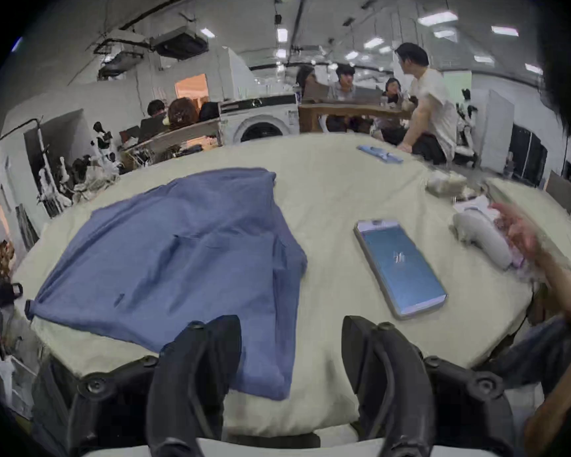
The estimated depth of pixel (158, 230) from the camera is 29.8 centimetres.
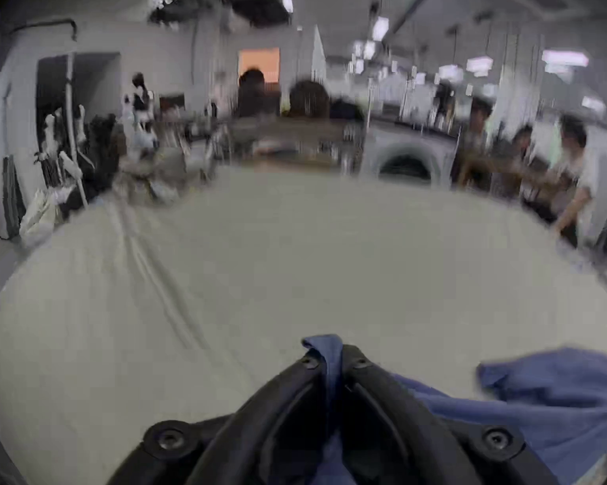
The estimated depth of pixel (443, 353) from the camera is 24.1 centimetres.
